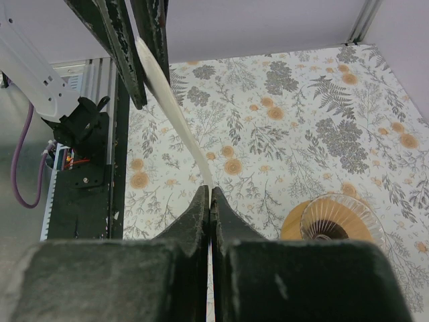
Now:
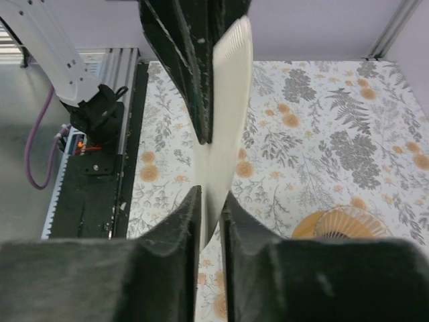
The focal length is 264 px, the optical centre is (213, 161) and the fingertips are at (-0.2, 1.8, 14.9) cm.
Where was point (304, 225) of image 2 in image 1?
[292, 217]
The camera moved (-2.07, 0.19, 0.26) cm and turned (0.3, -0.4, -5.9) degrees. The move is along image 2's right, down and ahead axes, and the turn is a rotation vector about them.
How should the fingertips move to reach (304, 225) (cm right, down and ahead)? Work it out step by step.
Same point in image 1: (292, 217)
Lens distortion: small
Corrected for the turn = (292, 217) rotated by (-0.3, 0.4, 5.9) degrees = (288, 227)
Shift in x = 288 - 304 = -16 px
Pixels from centre = 288 - 213 = 75 px
Depth = (focal length * move right - pixels from centre * move ahead) / shift = (264 * (-2.07) - 75 * 0.26) / (-16) = (-546.48 - 19.5) / (-16) = -565.98 / (-16) = 35.4 cm
Right of the camera = (x - centre x) * depth / focal length = (304 - 213) * 35.4 / 264 = 12.2 cm
Down from the camera = (y - centre y) * depth / focal length = (225 - 161) * 35.4 / 264 = 8.6 cm
From the fingertips = (right, down, depth) - fingertips = (12.2, 8.6, 35.4) - (-0.2, 1.8, 14.9) = (12.4, 6.8, 20.5) cm
Would closing now pinch that exact spot? no
